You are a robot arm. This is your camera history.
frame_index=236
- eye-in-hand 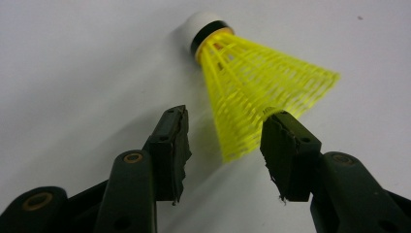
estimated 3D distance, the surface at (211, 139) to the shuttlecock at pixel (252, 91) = 47 millimetres.
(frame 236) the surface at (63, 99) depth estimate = 115 millimetres.
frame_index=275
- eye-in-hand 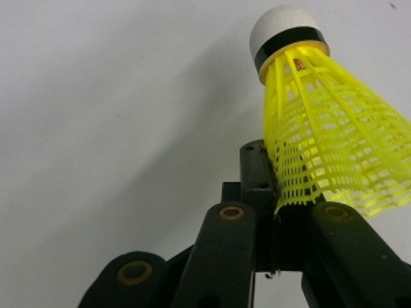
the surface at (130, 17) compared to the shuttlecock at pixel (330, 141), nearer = The shuttlecock at pixel (330, 141).
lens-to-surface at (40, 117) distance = 145 millimetres.
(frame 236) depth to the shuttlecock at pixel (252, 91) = 87 millimetres.
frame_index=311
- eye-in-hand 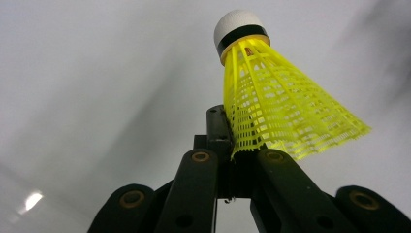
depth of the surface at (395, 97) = 239 millimetres.
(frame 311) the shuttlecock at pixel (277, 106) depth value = 84 millimetres.
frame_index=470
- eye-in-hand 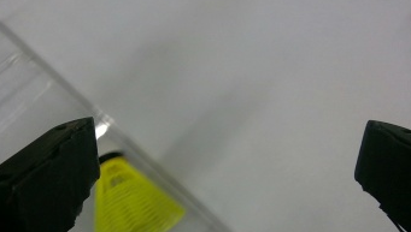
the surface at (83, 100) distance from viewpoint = 222 millimetres.
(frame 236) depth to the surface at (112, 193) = 55 millimetres.
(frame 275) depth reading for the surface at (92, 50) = 150 millimetres.
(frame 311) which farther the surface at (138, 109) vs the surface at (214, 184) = The surface at (138, 109).
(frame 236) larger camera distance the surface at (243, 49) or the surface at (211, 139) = The surface at (211, 139).
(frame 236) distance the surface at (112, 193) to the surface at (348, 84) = 157 millimetres.
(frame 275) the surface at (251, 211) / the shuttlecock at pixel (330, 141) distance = 30 millimetres.
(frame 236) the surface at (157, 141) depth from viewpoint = 71 millimetres.
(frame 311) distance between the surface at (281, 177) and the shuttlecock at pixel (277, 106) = 30 millimetres.
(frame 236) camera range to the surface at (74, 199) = 61 millimetres.
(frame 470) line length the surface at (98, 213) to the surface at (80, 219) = 15 millimetres.
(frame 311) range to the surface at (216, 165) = 70 millimetres.
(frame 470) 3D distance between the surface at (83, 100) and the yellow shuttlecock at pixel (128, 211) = 101 millimetres.
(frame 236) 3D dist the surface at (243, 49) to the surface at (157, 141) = 53 millimetres.
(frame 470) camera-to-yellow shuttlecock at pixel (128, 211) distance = 198 millimetres.
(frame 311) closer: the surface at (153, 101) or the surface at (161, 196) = The surface at (161, 196).
